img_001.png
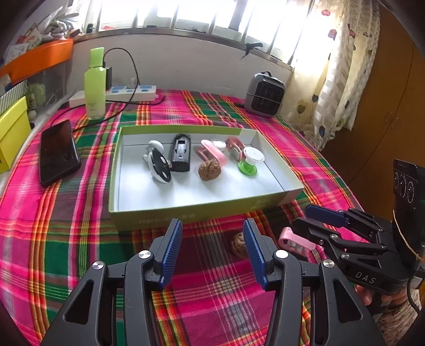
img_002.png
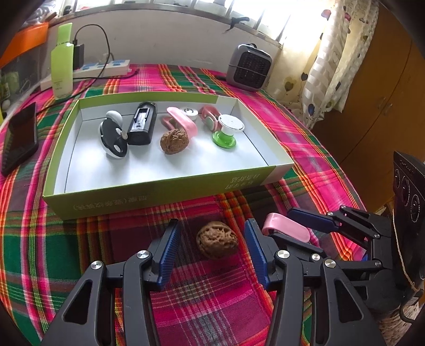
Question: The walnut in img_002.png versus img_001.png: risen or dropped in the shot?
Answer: dropped

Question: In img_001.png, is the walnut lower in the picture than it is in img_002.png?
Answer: no

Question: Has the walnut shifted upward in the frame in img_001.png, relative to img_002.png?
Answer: yes

